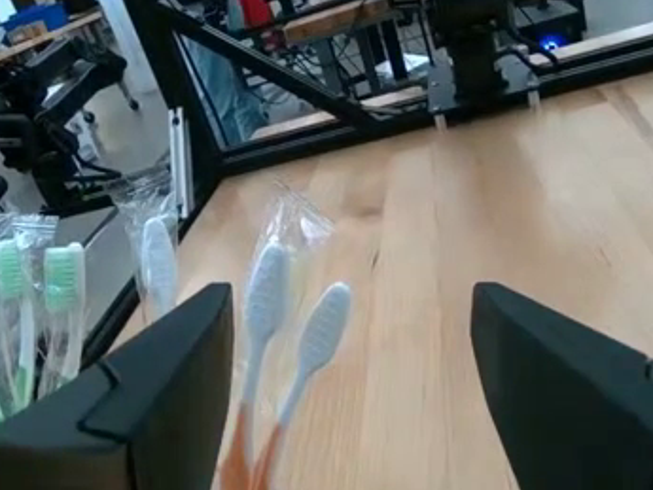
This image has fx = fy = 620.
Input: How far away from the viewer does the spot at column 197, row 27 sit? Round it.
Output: 72 cm.
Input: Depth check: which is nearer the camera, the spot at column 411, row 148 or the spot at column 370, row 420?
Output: The spot at column 370, row 420.
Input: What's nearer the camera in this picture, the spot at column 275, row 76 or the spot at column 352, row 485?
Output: The spot at column 352, row 485.
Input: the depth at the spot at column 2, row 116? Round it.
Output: 82 cm.
